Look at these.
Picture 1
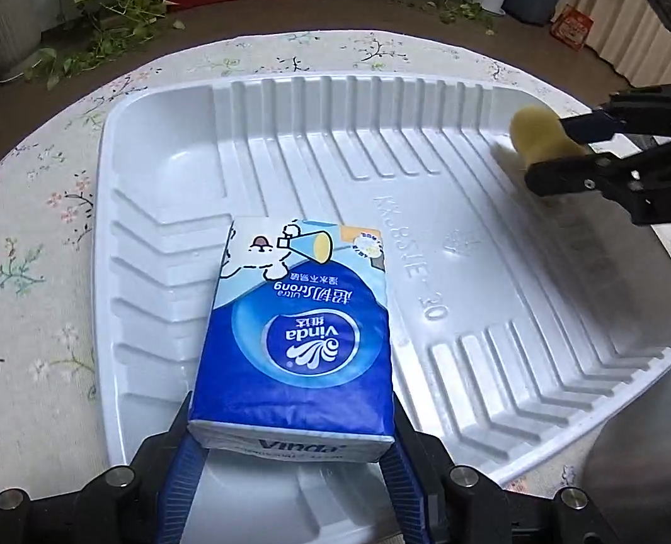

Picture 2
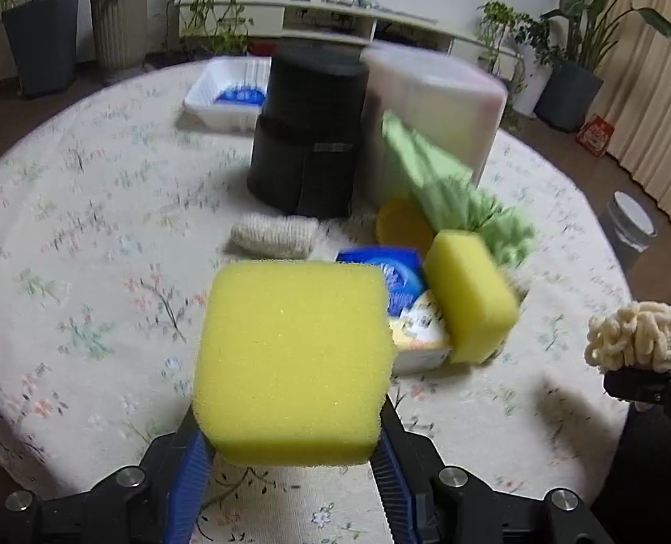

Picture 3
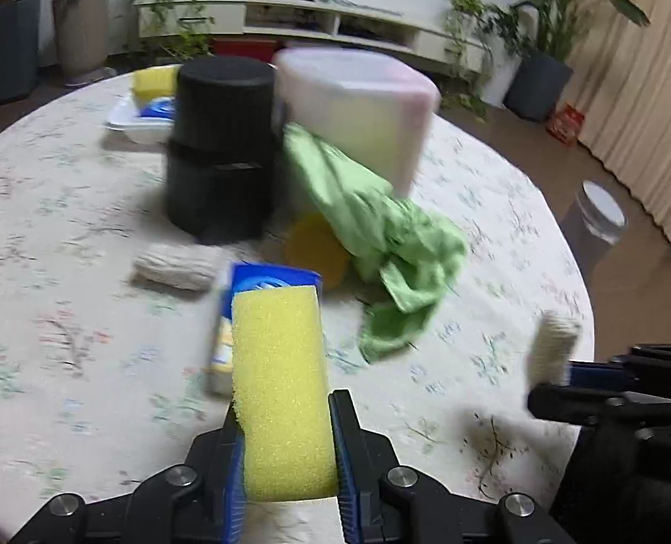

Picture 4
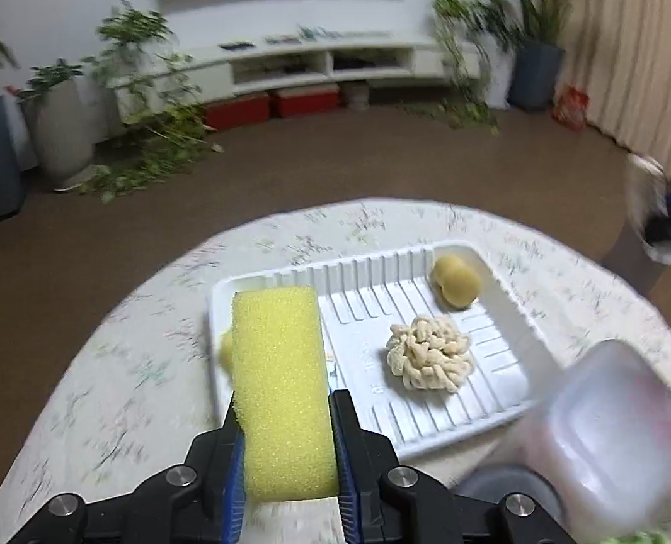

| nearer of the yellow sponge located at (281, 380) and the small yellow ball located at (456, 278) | The yellow sponge |
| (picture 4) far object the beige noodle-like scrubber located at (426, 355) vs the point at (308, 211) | The point at (308, 211) |
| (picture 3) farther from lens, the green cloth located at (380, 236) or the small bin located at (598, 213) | The small bin |
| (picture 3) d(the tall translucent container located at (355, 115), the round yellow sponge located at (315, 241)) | 86 millimeters |
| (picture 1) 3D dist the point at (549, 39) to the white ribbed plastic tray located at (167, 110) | 2659 millimeters |
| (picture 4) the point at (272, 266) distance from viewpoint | 402 millimeters |
